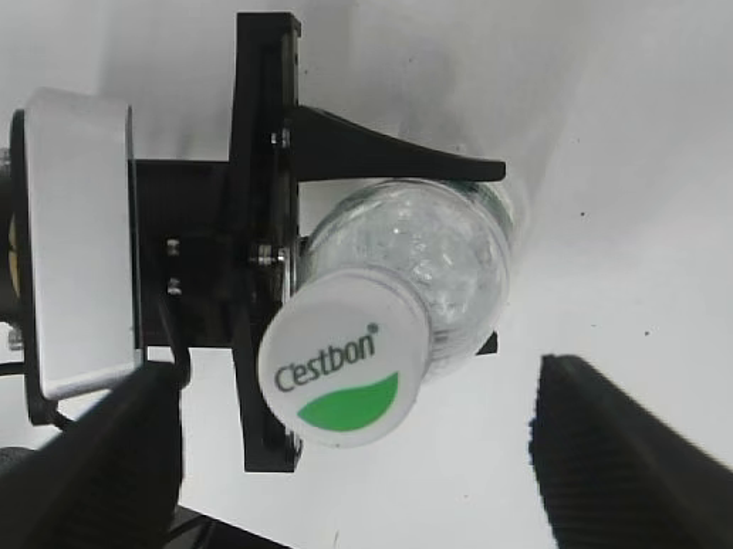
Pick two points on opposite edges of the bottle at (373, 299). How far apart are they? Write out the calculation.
True size ≈ 5.9 cm
Opposite edges: (300, 265), (479, 348)
Apparent size = √((479 − 300)² + (348 − 265)²) = 197 px
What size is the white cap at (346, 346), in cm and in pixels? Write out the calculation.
True size ≈ 3.5 cm
Opposite edges: (322, 443), (366, 268)
Apparent size = √((366 − 322)² + (443 − 268)²) = 180 px
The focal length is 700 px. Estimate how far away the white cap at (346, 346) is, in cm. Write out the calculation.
Depth = focal length × true size / apparent size = 700 × 3.5 / 180 = 13.6 cm
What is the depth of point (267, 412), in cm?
25.2
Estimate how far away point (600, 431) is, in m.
0.093
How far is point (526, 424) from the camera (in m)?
0.316
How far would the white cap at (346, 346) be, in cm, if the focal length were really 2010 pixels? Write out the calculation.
Depth = focal length × true size / apparent size = 2010 × 3.5 / 180 = 39.1 cm
